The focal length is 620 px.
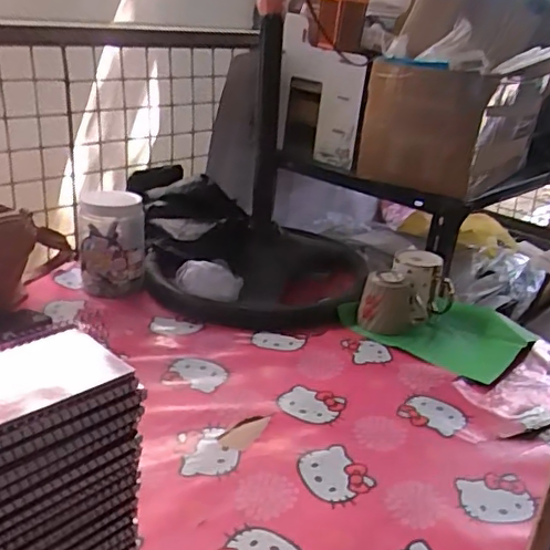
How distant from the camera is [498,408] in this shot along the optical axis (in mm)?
782

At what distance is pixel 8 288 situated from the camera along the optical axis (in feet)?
2.887

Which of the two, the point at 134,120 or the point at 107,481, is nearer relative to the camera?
the point at 107,481

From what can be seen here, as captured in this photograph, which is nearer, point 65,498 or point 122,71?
point 65,498

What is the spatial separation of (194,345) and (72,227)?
0.397 m

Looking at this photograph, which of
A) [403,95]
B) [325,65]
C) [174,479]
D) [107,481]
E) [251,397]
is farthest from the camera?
[325,65]

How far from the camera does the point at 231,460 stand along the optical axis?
672mm

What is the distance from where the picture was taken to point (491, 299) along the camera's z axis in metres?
1.268

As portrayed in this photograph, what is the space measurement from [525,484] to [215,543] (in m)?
0.339

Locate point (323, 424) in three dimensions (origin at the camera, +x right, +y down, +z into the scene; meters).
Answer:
(0.058, 0.179, 0.739)

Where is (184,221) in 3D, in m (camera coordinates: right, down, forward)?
(-0.155, -0.091, 1.067)

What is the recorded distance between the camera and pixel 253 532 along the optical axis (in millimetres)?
578

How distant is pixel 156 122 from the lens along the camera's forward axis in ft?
3.980

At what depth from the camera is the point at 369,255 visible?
129.7 cm

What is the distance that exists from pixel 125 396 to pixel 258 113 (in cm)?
101.9

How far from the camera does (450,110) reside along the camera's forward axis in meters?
1.052

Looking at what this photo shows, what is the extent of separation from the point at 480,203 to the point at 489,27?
12.85 inches

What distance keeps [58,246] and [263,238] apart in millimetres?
340

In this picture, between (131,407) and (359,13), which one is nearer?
(131,407)

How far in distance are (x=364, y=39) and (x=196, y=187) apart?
44.8 centimetres

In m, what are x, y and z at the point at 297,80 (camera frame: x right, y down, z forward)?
(0.045, -0.392, 1.253)

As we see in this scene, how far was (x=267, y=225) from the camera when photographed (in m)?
1.092

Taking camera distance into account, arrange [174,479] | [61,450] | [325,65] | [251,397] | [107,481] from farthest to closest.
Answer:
[325,65] → [251,397] → [174,479] → [107,481] → [61,450]
